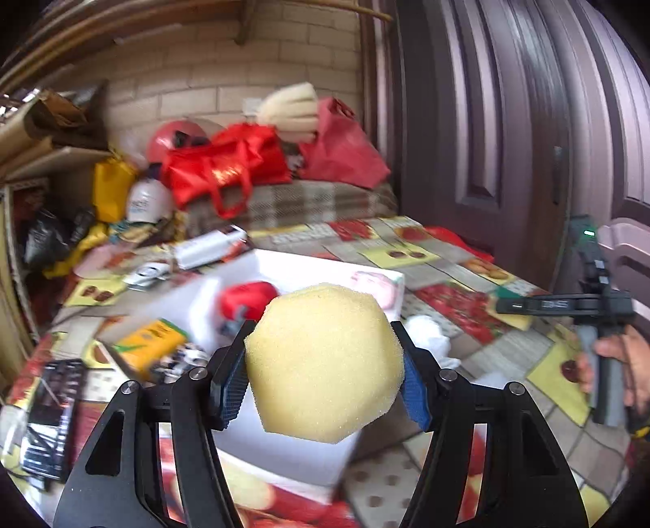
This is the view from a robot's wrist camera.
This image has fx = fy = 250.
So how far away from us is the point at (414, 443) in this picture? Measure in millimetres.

141 mm.

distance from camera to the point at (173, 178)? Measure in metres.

0.632 m.

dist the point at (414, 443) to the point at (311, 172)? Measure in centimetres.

83.0 cm.

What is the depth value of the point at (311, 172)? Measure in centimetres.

82.8 cm.

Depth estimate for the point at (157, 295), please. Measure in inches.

13.3 in.

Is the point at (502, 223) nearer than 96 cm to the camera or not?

Yes.

